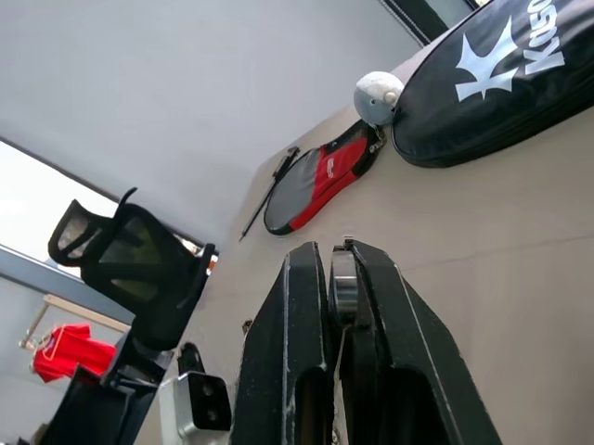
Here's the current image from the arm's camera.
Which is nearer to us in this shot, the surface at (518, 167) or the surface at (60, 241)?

the surface at (518, 167)

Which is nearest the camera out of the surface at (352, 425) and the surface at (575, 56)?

the surface at (352, 425)

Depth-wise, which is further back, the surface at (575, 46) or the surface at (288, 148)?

the surface at (288, 148)

